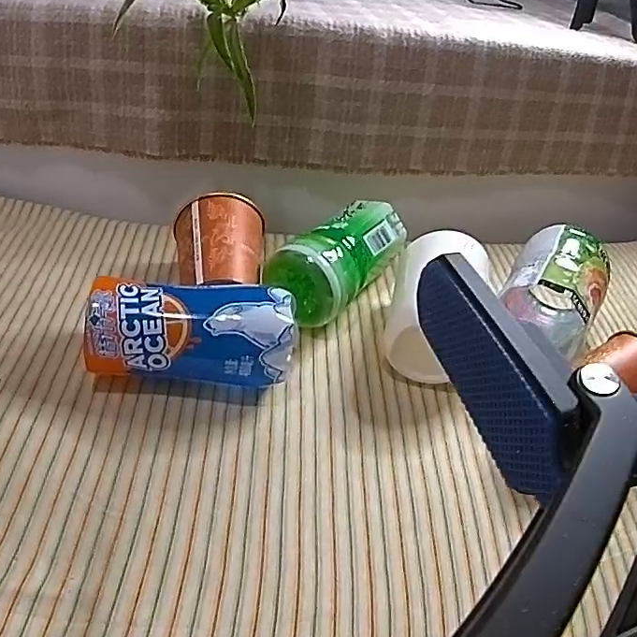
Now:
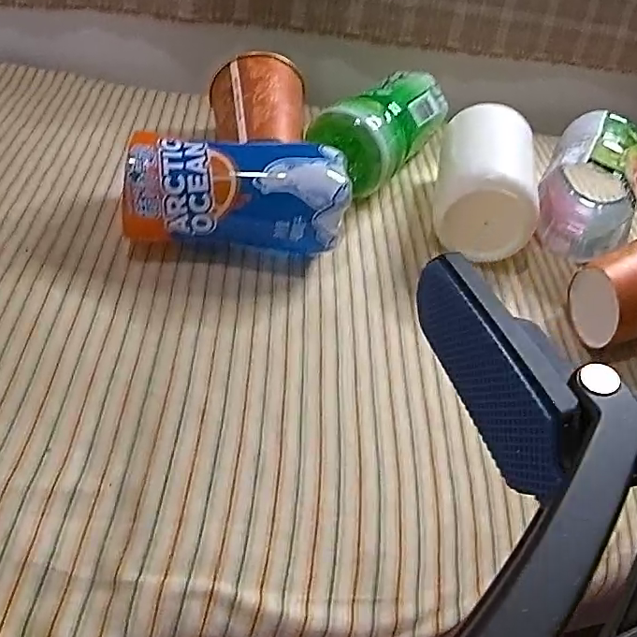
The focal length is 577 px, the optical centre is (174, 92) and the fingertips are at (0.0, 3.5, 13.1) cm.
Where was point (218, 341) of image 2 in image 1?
[172, 468]
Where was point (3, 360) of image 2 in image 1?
out of view
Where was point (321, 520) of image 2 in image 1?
[258, 627]
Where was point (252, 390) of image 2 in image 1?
[200, 512]
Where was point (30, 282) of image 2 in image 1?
[2, 410]
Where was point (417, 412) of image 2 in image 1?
[357, 527]
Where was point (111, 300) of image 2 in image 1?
[76, 428]
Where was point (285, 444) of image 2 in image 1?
[229, 560]
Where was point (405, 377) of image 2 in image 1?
[348, 495]
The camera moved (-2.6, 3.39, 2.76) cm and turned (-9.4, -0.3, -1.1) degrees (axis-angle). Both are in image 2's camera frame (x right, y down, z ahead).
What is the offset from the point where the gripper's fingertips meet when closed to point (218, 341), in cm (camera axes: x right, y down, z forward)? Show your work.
In image 1: (172, 468)
Lens distortion: too large to triangulate
Estimated depth ≈ 27.5 cm
Right of the camera ≈ 2.3 cm
Down from the camera ≈ 12.8 cm
From the fingertips = (right, down, depth) - fingertips = (2.3, 12.8, 27.5) - (0.0, 3.5, 13.1) = (2.3, 9.3, 14.4) cm
Between the fingers? no
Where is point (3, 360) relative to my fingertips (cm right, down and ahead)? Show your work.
In image 1: out of view, so can't triangulate
Estimated depth ≈ 25.3 cm
Right of the camera ≈ -8.4 cm
Down from the camera ≈ 13.2 cm
From the fingertips = (right, down, depth) - fingertips = (-8.4, 13.2, 25.3) - (0.0, 3.5, 13.1) = (-8.4, 9.7, 12.2) cm
Between the fingers? no
